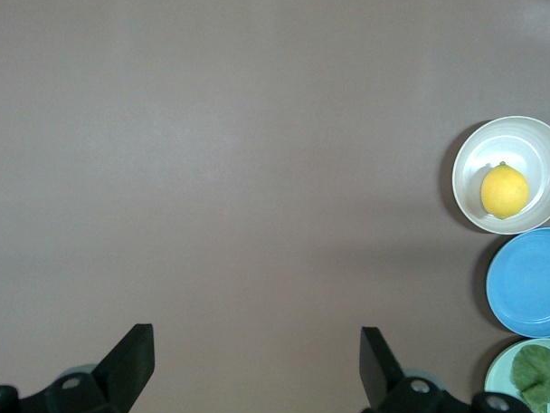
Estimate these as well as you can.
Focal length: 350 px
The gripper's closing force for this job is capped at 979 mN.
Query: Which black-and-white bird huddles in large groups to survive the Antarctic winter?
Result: Emperor penguin
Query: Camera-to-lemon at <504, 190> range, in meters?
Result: 0.545
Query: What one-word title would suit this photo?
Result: Tableware
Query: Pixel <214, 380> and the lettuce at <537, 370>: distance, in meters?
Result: 0.586
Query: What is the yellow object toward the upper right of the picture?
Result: Lemon
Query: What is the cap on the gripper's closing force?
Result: 979 mN
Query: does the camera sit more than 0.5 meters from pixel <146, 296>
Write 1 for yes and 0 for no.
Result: 1
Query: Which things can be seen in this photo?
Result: Lemon, three dishes, leafy green, gripper
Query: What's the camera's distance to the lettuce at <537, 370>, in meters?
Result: 0.614
